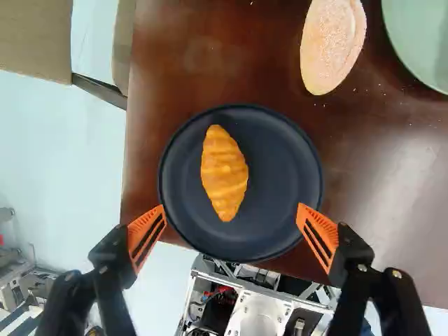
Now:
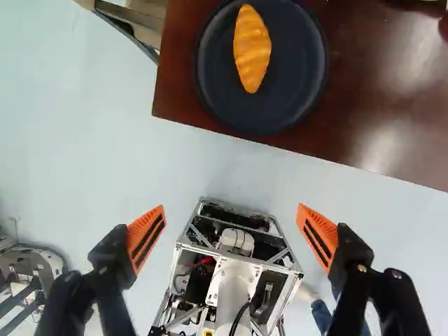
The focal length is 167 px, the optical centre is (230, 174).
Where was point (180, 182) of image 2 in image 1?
hidden
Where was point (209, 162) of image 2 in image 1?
hidden
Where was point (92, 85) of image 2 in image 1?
[97, 127]
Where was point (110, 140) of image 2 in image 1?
[116, 178]
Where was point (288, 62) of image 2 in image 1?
[274, 180]
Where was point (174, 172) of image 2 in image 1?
hidden
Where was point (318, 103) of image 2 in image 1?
hidden
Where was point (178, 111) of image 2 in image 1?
hidden
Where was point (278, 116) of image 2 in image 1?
[264, 240]
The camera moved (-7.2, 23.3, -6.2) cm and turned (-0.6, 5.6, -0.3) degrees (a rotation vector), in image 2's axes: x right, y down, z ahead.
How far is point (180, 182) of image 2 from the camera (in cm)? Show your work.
Same point in image 1: hidden, so can't triangulate
Depth ≈ 113.2 cm
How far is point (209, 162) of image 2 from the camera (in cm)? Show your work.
Same point in image 1: hidden, so can't triangulate
Depth ≈ 108.8 cm
